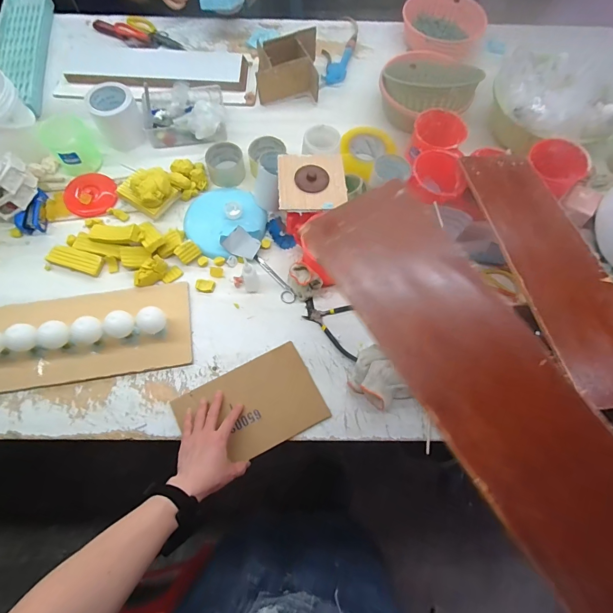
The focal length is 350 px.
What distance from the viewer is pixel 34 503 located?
4.397 feet

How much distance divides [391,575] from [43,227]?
1.523 m

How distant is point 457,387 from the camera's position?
36.2 centimetres

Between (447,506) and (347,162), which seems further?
(447,506)

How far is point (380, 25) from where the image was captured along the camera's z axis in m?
1.078

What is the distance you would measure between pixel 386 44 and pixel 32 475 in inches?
78.19

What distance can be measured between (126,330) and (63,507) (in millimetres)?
1213

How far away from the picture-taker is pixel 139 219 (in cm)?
79.9

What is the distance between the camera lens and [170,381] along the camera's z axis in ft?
2.202

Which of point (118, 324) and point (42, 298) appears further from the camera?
point (42, 298)

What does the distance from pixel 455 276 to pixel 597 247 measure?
59.8 cm

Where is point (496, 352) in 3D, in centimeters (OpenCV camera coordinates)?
(20.1, 4.9, 37.8)

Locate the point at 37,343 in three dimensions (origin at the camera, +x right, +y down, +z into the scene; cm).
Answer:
(-50.4, 6.9, 64.3)

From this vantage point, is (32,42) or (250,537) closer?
(250,537)

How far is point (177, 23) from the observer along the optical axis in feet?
3.401

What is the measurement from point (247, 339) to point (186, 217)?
1.090ft

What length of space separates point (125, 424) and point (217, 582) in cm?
30.4

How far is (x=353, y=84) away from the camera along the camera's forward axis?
38.79 inches

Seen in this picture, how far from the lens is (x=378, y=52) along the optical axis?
1057 mm

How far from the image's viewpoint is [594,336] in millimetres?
526

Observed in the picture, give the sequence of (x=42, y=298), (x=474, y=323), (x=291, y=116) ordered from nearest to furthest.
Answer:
(x=474, y=323), (x=42, y=298), (x=291, y=116)

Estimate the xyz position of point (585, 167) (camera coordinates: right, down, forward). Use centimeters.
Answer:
(59.9, -29.9, 77.6)

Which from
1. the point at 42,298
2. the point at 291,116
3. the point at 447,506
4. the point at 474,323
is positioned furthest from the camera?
the point at 447,506
